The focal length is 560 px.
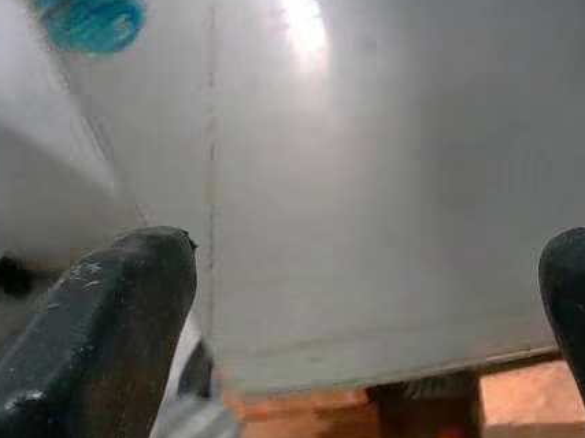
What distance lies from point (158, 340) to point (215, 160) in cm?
40.3

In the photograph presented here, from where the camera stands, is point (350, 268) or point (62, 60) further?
point (350, 268)

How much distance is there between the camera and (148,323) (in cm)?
8.1

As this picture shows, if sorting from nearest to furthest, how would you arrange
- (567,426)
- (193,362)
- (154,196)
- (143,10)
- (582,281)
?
(582,281), (143,10), (154,196), (567,426), (193,362)

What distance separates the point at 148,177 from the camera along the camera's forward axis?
1.625ft

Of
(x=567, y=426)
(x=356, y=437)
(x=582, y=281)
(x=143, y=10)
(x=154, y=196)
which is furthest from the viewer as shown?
(x=356, y=437)

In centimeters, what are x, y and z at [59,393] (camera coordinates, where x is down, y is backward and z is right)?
(1.8, -6.0, -2.4)

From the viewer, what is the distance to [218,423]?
0.95 m

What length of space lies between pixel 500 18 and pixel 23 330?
0.41 metres

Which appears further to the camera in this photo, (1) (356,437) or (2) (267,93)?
(1) (356,437)

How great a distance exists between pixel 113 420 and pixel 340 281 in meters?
0.52

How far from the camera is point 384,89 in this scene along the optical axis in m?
0.43

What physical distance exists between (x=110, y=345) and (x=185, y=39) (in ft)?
1.23

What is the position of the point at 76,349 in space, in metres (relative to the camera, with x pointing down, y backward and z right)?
(0.015, -0.064, -0.024)

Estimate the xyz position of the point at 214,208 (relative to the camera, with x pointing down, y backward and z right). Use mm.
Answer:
(-9, -515, -70)

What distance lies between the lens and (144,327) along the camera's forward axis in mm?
79

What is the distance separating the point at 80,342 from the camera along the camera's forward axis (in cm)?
6.5

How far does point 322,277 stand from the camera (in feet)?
1.89

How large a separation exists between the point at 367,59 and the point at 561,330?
352 millimetres

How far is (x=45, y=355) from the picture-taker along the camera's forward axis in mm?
64

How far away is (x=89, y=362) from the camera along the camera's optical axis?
0.212 ft

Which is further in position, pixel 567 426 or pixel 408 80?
pixel 567 426

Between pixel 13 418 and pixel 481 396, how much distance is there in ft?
2.38
